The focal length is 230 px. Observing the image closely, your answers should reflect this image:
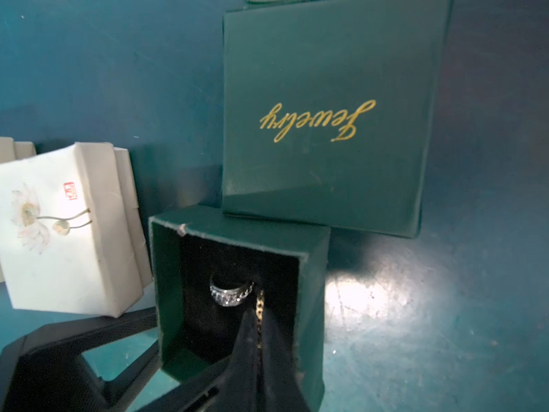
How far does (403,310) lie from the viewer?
123 millimetres

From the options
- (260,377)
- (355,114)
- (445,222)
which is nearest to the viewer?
(260,377)

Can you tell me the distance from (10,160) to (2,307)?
0.495 ft

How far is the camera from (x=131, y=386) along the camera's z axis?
0.397ft

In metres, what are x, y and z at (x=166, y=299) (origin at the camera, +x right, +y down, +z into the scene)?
(-0.058, 0.046, 0.119)

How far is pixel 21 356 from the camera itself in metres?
0.09

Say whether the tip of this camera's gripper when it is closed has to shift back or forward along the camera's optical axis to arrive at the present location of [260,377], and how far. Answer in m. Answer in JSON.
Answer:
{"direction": "back", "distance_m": 0.026}

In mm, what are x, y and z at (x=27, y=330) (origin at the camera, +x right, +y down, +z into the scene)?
(-226, 106, 192)

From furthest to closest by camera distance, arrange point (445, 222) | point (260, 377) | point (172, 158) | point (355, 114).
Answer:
point (172, 158) > point (445, 222) > point (355, 114) > point (260, 377)

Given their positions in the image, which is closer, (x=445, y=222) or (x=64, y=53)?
(x=445, y=222)

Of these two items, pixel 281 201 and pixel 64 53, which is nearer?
pixel 281 201

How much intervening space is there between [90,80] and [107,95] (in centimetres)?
1.6

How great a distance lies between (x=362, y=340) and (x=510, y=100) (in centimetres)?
11.9

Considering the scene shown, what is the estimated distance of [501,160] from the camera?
105mm

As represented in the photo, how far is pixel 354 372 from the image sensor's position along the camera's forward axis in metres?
0.13

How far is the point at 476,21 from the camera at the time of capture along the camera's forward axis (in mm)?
98

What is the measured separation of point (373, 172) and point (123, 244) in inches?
5.49

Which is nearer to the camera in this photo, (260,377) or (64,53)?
(260,377)

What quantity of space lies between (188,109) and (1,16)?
6.47 inches

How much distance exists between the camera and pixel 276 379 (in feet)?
0.21

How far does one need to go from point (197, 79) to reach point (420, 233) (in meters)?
0.14

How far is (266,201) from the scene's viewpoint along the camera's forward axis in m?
0.11

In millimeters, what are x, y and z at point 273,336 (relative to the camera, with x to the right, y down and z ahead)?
(-1, 41, 80)

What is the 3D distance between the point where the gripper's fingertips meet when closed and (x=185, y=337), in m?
0.06

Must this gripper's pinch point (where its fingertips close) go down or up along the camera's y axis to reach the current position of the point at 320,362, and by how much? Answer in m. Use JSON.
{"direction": "down", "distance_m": 0.027}

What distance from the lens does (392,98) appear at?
0.09m

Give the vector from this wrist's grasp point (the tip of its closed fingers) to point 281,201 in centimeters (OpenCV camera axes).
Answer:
(1.1, -5.0, 0.8)
